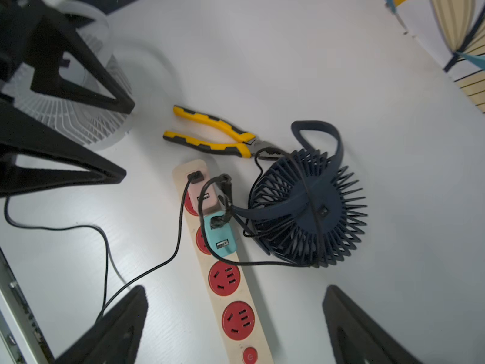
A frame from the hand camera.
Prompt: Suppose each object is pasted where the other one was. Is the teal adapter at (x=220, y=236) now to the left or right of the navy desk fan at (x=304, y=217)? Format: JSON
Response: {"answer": "right"}

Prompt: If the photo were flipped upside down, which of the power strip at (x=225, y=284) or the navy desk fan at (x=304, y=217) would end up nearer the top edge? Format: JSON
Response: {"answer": "the power strip"}

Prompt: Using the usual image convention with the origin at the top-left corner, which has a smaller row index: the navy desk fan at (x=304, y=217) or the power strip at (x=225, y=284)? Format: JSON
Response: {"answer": "the navy desk fan"}

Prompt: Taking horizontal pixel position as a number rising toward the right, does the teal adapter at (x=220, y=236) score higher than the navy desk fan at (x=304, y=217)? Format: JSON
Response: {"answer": "no"}

